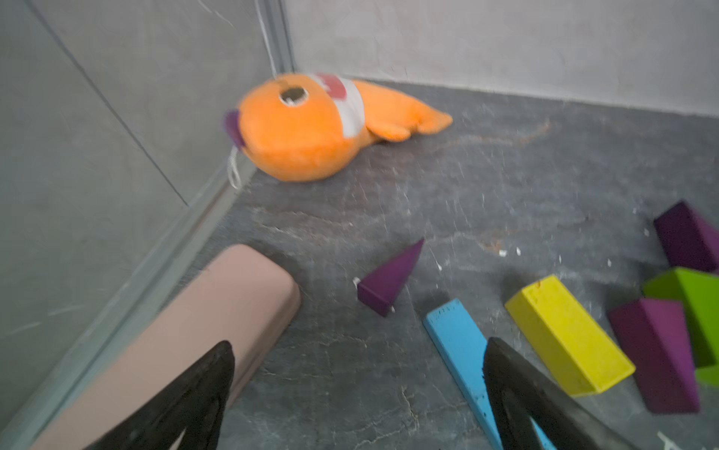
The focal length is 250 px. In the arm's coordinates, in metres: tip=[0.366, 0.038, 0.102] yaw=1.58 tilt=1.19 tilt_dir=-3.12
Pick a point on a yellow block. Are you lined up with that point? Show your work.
Yellow block: at (588, 364)
Going straight down, the gripper lands at: (361, 395)
Gap right in the picture ≈ 0.131 m
Gap up in the picture ≈ 0.010 m
Picture right, in the arm's axes = (cos(yaw), sin(yaw)) = (cos(1.58), sin(1.58)) = (-0.009, 1.000)
Picture up, in the arm's axes = (-sin(yaw), cos(yaw)) = (-1.000, -0.009)
Move = gap right · picture right + gap up · picture up = 0.131 · (-0.009, 1.000) + 0.010 · (-1.000, -0.009) = (-0.011, 0.131) m
New position = tip + move = (0.366, 0.038) + (-0.011, 0.131) = (0.355, 0.169) m
Distance to move = √((-0.011)² + 0.131²) = 0.131 m
Lined up (within 0.02 m)? 0.131 ≥ 0.02, so no
